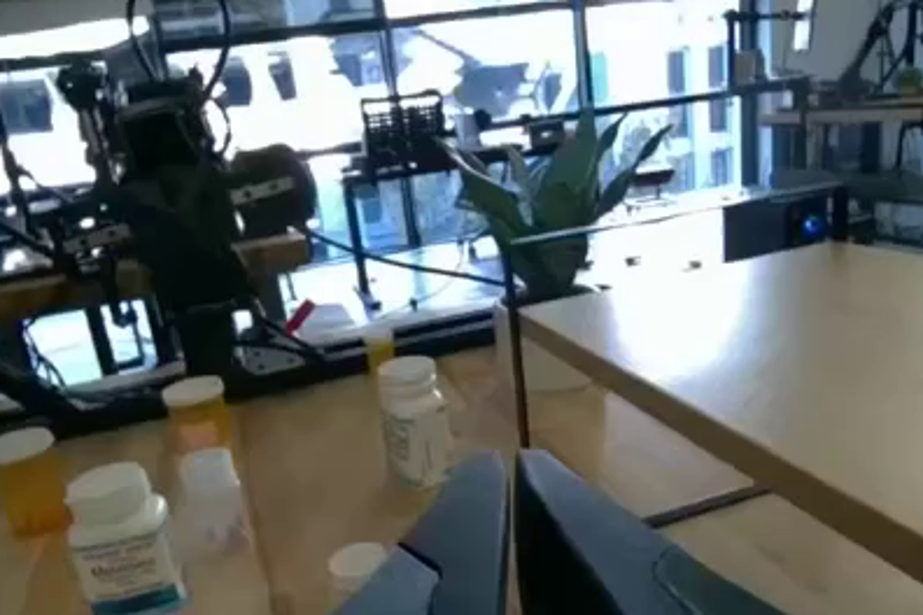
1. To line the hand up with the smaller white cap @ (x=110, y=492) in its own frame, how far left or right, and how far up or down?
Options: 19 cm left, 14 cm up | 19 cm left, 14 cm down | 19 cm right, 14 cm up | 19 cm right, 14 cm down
19 cm left, 14 cm down
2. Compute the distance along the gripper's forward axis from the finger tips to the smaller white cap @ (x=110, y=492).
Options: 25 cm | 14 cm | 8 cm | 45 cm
25 cm
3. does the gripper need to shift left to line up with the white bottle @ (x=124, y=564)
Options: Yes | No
Yes
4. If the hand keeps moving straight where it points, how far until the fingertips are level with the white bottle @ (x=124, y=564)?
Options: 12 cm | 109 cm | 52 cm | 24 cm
24 cm
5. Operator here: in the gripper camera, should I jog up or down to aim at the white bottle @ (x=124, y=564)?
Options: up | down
down
